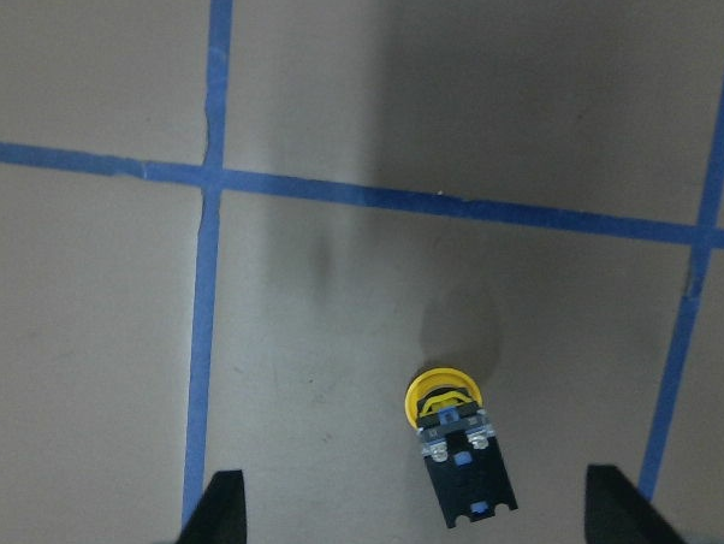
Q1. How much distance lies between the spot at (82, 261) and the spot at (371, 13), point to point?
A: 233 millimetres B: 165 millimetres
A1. B: 165 millimetres

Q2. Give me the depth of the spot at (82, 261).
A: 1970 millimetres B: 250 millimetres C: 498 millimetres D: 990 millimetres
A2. B: 250 millimetres

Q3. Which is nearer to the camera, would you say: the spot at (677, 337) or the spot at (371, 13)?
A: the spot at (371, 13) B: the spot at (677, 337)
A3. A: the spot at (371, 13)

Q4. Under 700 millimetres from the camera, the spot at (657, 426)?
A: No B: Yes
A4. B: Yes

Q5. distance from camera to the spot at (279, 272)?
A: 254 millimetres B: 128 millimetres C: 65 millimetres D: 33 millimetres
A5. A: 254 millimetres

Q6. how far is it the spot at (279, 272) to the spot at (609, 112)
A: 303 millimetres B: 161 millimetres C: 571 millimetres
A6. B: 161 millimetres

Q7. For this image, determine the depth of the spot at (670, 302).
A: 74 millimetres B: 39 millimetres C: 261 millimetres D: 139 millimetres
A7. C: 261 millimetres

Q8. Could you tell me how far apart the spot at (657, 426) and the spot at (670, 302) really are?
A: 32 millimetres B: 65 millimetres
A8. B: 65 millimetres

